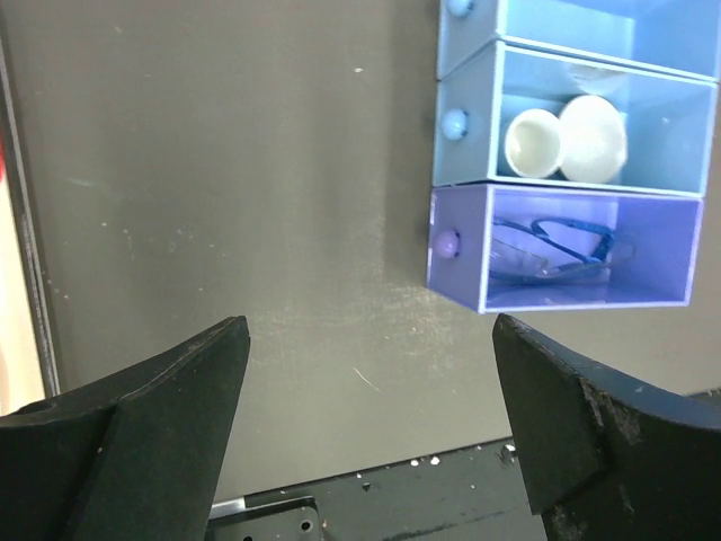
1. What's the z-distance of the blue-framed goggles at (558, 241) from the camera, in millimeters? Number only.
348
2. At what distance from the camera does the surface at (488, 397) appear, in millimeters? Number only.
352
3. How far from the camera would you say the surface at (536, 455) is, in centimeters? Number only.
11.1
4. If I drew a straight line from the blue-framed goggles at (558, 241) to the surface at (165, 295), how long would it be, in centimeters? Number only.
29.1
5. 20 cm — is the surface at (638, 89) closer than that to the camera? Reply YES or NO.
NO
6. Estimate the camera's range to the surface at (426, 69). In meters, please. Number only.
0.308
